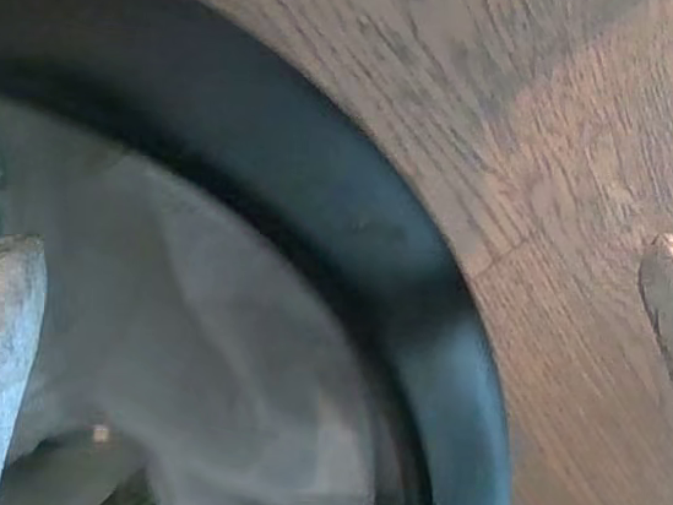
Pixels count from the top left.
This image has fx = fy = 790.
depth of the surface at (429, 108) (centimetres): 46.5
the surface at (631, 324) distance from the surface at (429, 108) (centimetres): 20.8
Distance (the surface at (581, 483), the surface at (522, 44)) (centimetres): 32.3
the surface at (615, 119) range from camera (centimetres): 48.6
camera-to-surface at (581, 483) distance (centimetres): 58.6
